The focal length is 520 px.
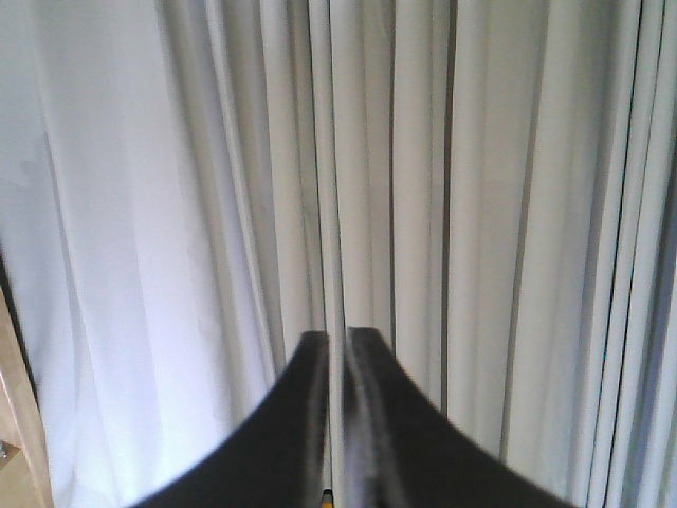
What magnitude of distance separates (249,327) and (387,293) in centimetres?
30.8

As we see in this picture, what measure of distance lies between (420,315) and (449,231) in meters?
0.188

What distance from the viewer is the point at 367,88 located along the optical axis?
0.999 meters

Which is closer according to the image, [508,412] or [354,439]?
[354,439]

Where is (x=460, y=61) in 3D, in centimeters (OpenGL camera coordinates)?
(22.0, 32.1, -95.4)

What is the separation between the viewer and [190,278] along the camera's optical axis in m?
1.006

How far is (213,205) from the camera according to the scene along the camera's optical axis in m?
1.018

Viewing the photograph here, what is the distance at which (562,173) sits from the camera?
0.978 m

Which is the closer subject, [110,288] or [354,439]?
[354,439]

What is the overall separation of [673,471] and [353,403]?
4.458ft

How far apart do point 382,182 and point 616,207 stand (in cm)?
43.4

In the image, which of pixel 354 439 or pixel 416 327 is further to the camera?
pixel 416 327

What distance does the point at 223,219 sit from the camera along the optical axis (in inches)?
41.16

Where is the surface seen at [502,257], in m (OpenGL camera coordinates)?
(0.332, -0.040, -1.061)

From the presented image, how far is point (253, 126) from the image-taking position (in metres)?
1.016

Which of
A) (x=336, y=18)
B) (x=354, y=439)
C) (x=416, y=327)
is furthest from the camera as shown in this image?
(x=416, y=327)

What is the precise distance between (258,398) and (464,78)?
77.8cm

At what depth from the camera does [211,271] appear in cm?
101.7

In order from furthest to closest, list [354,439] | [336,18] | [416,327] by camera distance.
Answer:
[416,327] → [336,18] → [354,439]

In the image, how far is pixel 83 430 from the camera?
1103mm

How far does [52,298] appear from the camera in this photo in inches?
42.83

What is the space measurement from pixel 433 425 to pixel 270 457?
0.075 feet

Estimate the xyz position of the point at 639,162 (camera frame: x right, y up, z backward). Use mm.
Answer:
(544, 137, -954)
